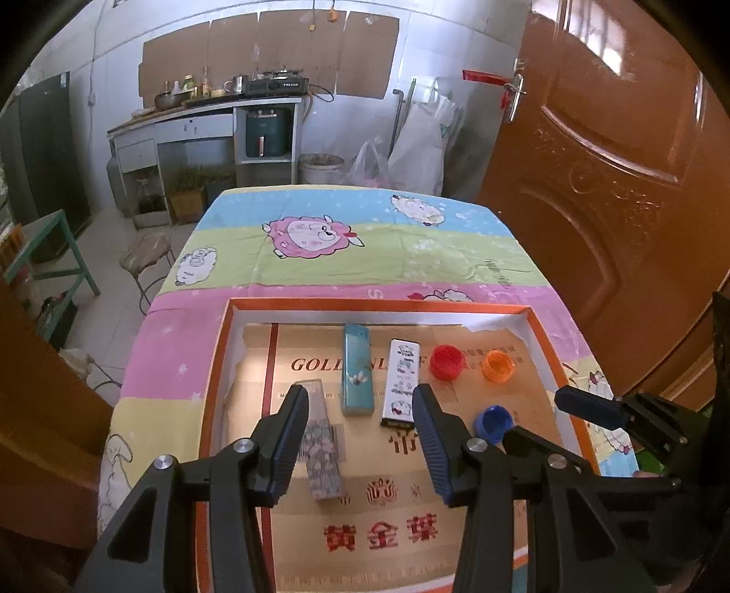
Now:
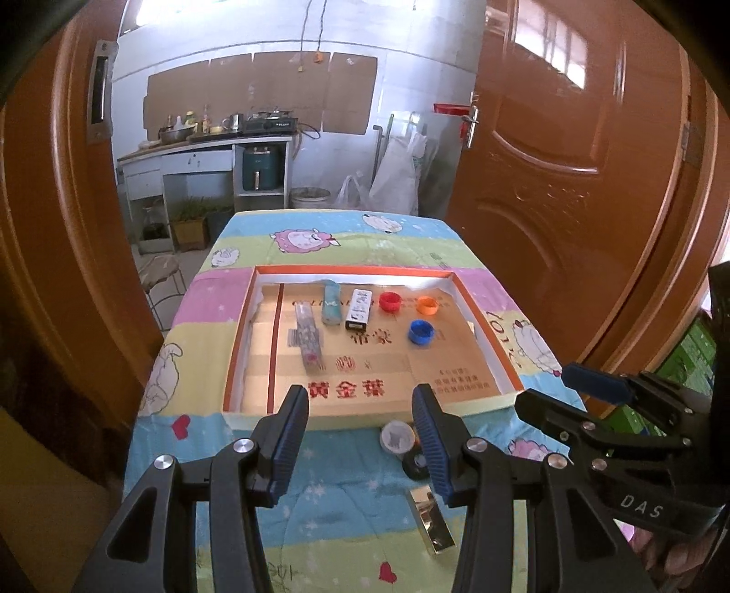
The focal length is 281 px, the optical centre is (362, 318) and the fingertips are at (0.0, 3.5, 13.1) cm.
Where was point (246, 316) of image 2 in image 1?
[217, 393]
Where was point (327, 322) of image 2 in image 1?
[350, 413]
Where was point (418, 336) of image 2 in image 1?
[489, 431]
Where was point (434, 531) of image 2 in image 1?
out of view
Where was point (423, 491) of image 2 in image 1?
out of view
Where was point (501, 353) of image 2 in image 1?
[584, 436]
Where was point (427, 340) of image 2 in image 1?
[500, 435]
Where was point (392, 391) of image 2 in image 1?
[449, 529]
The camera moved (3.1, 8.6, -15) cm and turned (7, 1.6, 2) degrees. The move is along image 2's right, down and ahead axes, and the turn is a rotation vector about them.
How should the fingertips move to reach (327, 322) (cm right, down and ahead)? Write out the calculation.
In image 1: (350, 413)
Lens distortion: small
Corrected for the turn = (350, 413) rotated by (-7, -1.6, -2) degrees = (345, 454)
Parallax in y = 454 - 322 = 132 px
Pixels from centre = 454 - 318 = 136 px
Depth = (focal length × move down - pixels from centre × move ahead) / parallax = (281 × 8.6 - 136 × (-15)) / 132 = (2416.6 - (-2040)) / 132 = 4456.6 / 132 = 33.8 cm
Right of the camera = (x - centre x) × depth / focal length = (327 - 362) × 33.8 / 281 = -4.2 cm
Down from the camera = (y - centre y) × depth / focal length = (322 - 318) × 33.8 / 281 = 0.5 cm
Offset = (right, down, depth) - fingertips = (-4.2, 0.5, 33.8) - (0.0, 3.5, 13.1) = (-4.2, -3.0, 20.7) cm
Would the fingertips close on that exact spot? no
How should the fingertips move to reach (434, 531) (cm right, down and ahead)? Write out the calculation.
In image 1: out of view, so can't triangulate
Depth by eye ≈ 16.9 cm
Right of the camera ≈ 5.6 cm
Down from the camera ≈ 16.7 cm
Offset = (right, down, depth) - fingertips = (5.6, 16.7, 16.9) - (0.0, 3.5, 13.1) = (5.6, 13.2, 3.8) cm
Would the fingertips close on that exact spot? no
